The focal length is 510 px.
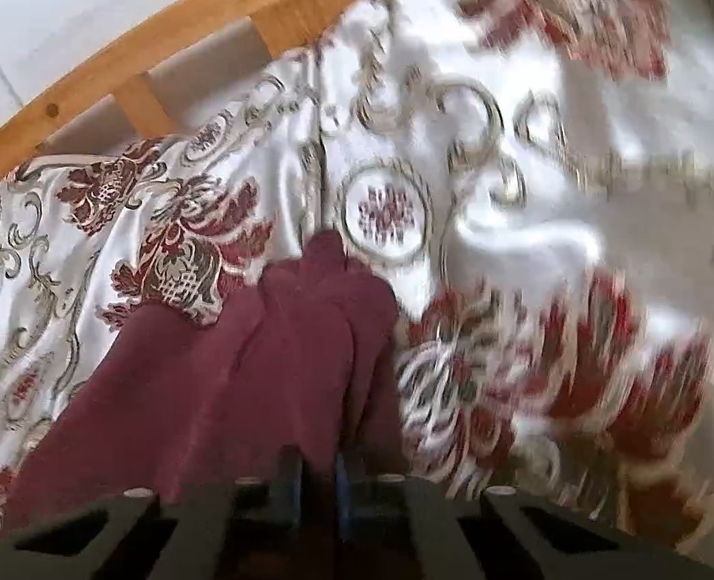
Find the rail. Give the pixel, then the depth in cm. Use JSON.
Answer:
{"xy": [39, 116], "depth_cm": 51.7}

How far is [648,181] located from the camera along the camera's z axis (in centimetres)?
19.7

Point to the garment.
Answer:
(244, 382)

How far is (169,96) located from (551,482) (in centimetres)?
56.1

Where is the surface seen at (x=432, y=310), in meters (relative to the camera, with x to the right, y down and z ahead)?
(0.035, 0.009, 0.233)

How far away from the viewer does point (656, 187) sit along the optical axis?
19.1 cm

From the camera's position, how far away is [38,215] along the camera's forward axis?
514 millimetres

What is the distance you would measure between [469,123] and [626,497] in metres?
0.202

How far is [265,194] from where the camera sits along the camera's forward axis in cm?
33.4

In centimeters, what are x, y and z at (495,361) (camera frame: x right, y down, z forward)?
(5.2, 2.6, 18.4)

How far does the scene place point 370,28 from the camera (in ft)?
1.215

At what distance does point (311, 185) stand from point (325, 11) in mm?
272

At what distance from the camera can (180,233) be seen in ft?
1.175

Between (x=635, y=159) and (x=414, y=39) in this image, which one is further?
(x=414, y=39)

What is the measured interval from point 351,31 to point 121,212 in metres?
0.261

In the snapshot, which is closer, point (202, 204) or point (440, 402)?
point (440, 402)

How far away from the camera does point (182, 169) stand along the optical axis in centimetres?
45.4

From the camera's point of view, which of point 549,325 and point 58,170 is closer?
point 549,325

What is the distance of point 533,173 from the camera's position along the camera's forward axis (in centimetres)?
21.7
